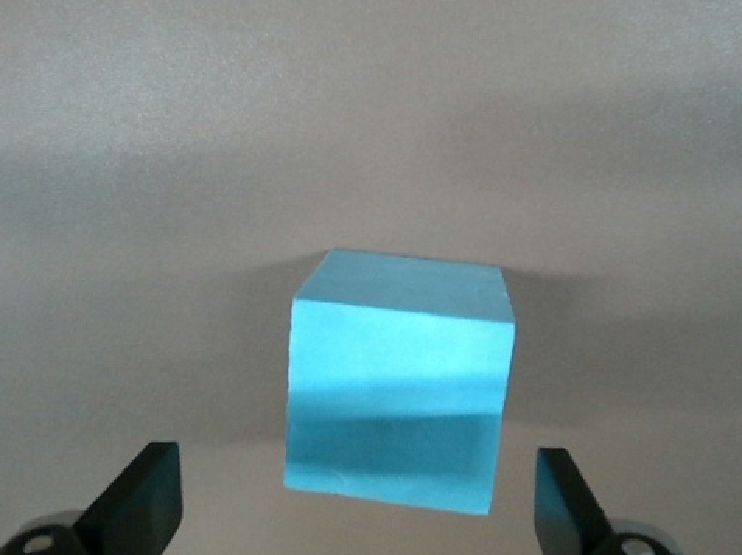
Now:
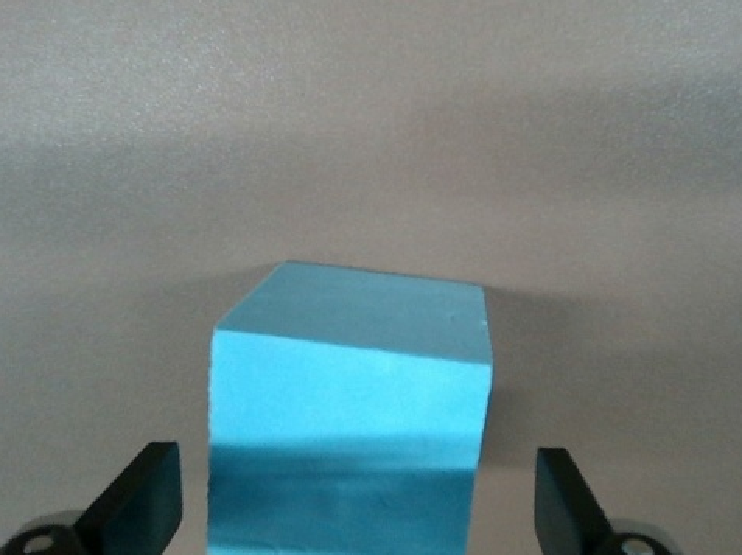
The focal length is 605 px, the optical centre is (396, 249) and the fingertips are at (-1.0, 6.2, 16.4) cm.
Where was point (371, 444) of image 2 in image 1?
[419, 389]
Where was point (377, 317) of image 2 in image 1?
[418, 291]
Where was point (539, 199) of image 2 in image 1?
[546, 194]
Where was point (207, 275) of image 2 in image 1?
[266, 263]
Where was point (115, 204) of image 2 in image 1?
[188, 203]
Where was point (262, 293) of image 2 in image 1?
[323, 273]
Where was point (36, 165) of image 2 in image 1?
[120, 170]
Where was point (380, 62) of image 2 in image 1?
[413, 81]
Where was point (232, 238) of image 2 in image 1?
[288, 231]
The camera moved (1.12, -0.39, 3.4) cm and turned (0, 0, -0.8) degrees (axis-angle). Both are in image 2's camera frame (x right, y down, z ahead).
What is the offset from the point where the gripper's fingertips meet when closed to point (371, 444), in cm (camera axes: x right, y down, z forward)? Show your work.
Same point in image 1: (419, 389)
Lens distortion: small
Without the rotation = (419, 389) rotated by (0, 0, 0.8) degrees = (417, 389)
Parallax in y = 389 − 444 = -55 px
Pixels from centre = 389 − 249 = 140 px
Depth = (focal length × move down − pixels from centre × move ahead) ÷ parallax = (605 × (-0.39) − 140 × 3.4) ÷ (-55) = (-235.95 − 476) ÷ (-55) = -711.95 ÷ (-55) = 12.9 cm
Right of the camera = (x − centre x) × depth ÷ focal length = (371 − 396) × 12.9 ÷ 605 = -0.5 cm
Down from the camera = (y − centre y) × depth ÷ focal length = (444 − 249) × 12.9 ÷ 605 = 4.2 cm
From the fingertips = (right, down, depth) − fingertips = (-0.5, 4.2, 12.9) − (-1.0, 6.2, 16.4) = (0.5, -2.0, -3.5) cm
Between the fingers? no
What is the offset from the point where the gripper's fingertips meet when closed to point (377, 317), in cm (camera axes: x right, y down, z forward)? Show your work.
Same point in image 1: (418, 291)
Lens distortion: small
Without the rotation = (418, 291) rotated by (0, 0, 0.8) degrees = (417, 291)
Parallax in x = 417 − 377 = 40 px
Pixels from centre = 417 − 396 = 21 px
Depth = (focal length × move right − pixels from centre × move ahead) ÷ parallax = (605 × 1.12 − 21 × 3.4) ÷ 40 = (677.6 − 71.4) ÷ 40 = 606.2 ÷ 40 = 15.2 cm
Right of the camera = (x − centre x) × depth ÷ focal length = (377 − 396) × 15.2 ÷ 605 = -0.5 cm
Down from the camera = (y − centre y) × depth ÷ focal length = (317 − 249) × 15.2 ÷ 605 = 1.7 cm
From the fingertips = (right, down, depth) − fingertips = (-0.5, 1.7, 15.2) − (-1.0, 6.2, 16.4) = (0.5, -4.5, -1.2) cm
Between the fingers? no
